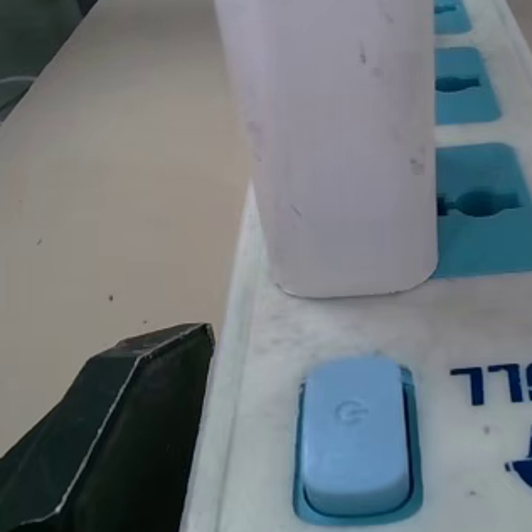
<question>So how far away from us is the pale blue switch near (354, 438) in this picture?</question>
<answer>68 mm.</answer>
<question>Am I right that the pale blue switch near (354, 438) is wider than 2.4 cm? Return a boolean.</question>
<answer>False</answer>
